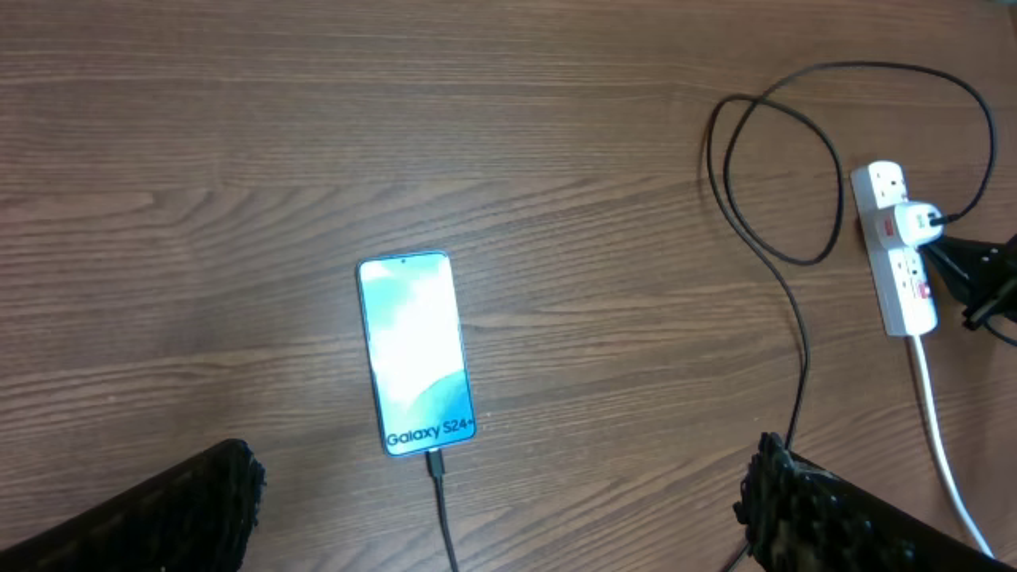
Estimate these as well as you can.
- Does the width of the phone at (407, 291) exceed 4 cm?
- yep
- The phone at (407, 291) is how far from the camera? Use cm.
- Approximately 42.3 cm.
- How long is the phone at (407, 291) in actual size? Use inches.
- around 6.2 in
